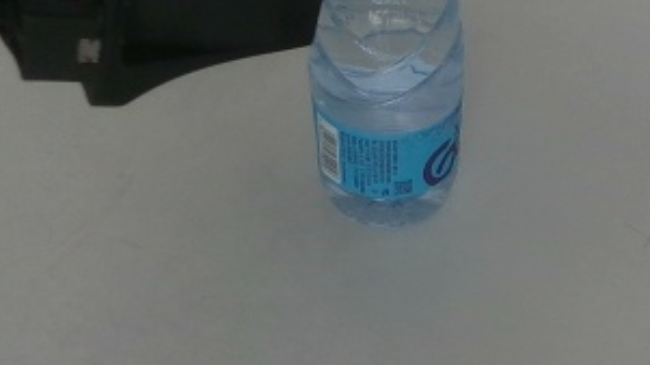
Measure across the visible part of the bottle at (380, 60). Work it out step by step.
Real size: about 6.1 cm
Edge pixels: (312, 60), (463, 60)
Size in pixels = 463 - 312 = 151 px
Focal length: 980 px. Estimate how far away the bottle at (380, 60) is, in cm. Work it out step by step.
Depth = focal length * real size / size in pixels = 980 * 6.1 / 151 = 39.6 cm
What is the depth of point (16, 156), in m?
0.489
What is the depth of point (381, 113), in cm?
39.2
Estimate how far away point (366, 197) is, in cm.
43.1
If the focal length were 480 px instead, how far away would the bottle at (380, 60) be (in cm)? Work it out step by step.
Depth = focal length * real size / size in pixels = 480 * 6.1 / 151 = 19.4 cm
